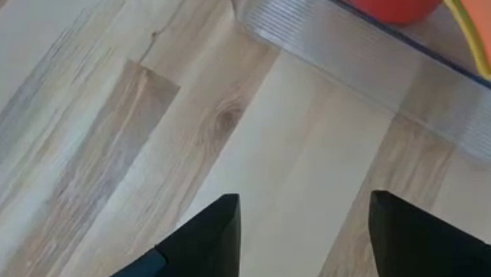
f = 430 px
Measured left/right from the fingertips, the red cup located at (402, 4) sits 8.0 cm right.
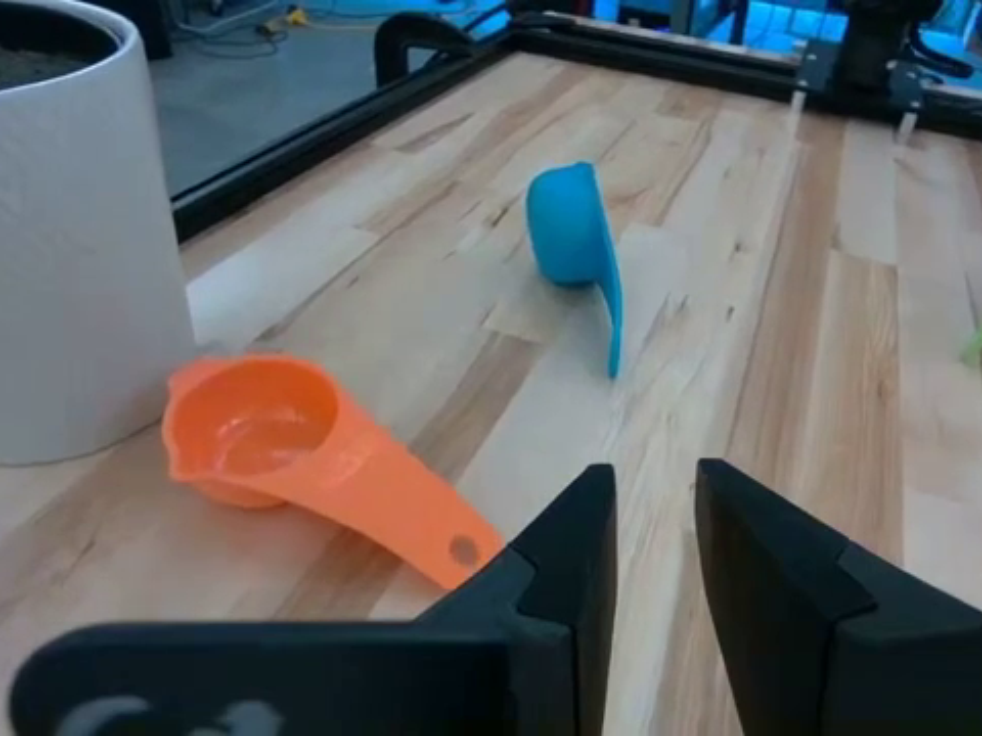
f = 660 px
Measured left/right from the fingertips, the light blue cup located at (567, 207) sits 2.4 cm left.
